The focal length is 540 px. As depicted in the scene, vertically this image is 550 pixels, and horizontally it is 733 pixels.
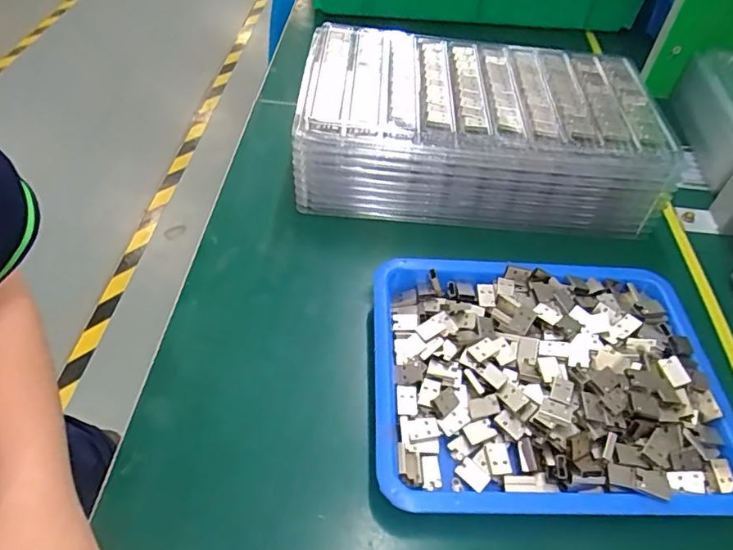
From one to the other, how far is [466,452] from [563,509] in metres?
0.060

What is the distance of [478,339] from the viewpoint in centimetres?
35.0

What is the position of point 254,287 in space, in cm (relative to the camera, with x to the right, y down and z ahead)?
(-8.1, 0.9, 39.4)

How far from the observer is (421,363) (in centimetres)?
33.9

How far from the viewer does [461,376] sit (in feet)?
1.108

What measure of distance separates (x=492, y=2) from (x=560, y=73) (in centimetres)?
26.1

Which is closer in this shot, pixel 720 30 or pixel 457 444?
pixel 457 444

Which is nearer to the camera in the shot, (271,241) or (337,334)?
(337,334)

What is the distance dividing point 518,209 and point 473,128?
7.8cm

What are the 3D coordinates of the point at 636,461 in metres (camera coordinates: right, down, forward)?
(0.150, 0.103, 0.300)

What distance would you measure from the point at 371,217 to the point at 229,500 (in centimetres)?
24.2

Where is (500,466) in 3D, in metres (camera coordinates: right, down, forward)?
(0.076, 0.109, 0.309)

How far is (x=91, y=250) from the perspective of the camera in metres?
1.417

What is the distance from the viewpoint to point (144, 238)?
1.436m

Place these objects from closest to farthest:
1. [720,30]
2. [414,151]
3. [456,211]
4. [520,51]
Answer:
[414,151] → [456,211] → [520,51] → [720,30]

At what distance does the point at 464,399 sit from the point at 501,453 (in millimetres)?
38

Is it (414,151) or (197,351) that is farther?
(414,151)

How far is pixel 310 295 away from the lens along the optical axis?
393 millimetres

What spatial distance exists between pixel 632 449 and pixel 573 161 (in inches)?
8.35

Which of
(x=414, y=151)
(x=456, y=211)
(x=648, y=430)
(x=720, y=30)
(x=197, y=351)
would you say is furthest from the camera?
(x=720, y=30)

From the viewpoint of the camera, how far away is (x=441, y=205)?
443mm

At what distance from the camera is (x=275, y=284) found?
1.304ft

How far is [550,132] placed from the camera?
16.19 inches
